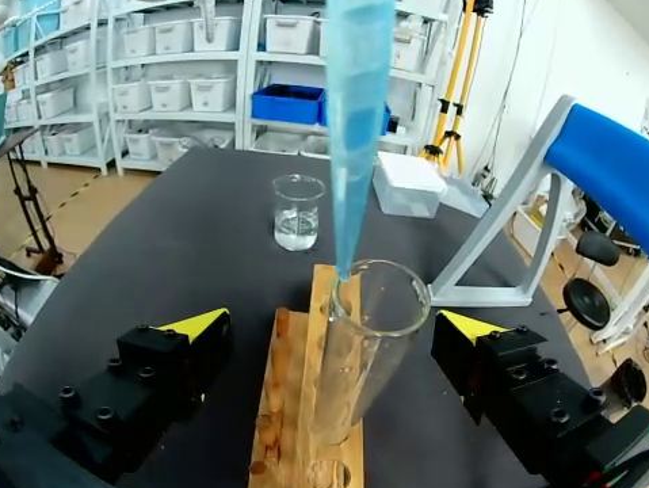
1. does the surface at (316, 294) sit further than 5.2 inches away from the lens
Yes
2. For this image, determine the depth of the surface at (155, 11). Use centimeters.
144.2
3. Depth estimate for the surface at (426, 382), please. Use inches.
9.6
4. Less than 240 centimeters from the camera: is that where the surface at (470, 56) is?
Yes
